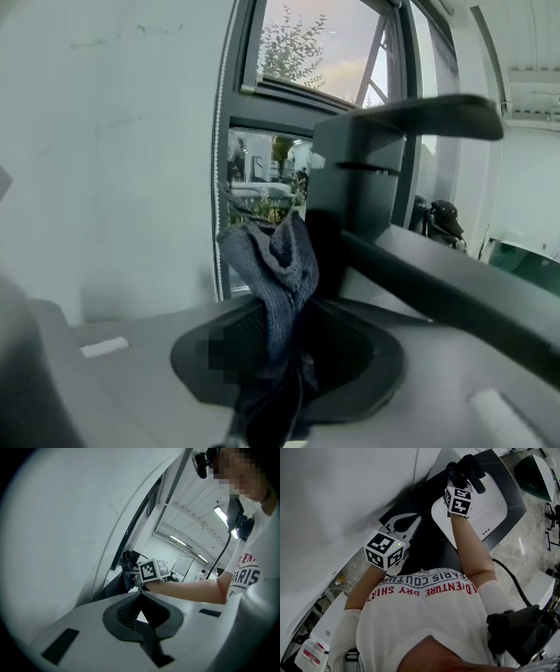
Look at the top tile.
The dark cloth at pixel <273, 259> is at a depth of 0.092 m.
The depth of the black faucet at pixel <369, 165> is 0.086 m.
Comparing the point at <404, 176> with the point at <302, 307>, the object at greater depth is the point at <404, 176>.
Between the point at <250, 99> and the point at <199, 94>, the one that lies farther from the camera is the point at <250, 99>.
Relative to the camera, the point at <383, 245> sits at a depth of 0.084 m.
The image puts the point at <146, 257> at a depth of 0.134 m.
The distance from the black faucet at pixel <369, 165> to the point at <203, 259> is 0.157 m.
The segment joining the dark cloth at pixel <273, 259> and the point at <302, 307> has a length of 0.032 m.
